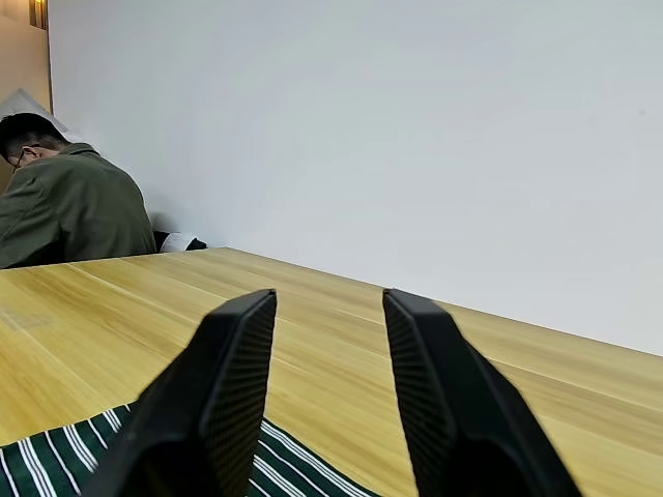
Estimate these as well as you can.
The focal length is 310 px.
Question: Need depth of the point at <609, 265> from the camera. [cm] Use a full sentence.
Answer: The point at <609, 265> sits 58.3 cm from the camera.

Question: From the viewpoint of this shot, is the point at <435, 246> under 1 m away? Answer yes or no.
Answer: Yes.

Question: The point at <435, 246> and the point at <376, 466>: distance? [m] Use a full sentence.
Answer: distance from the point at <435, 246> to the point at <376, 466> is roughly 0.545 m

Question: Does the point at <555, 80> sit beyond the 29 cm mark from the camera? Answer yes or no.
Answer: Yes.

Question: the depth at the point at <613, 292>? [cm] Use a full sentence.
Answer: The range from the camera to the point at <613, 292> is 58.6 cm.

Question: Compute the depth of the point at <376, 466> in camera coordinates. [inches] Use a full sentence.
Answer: Looking through the camera, the point at <376, 466> is about 12.2 in away.

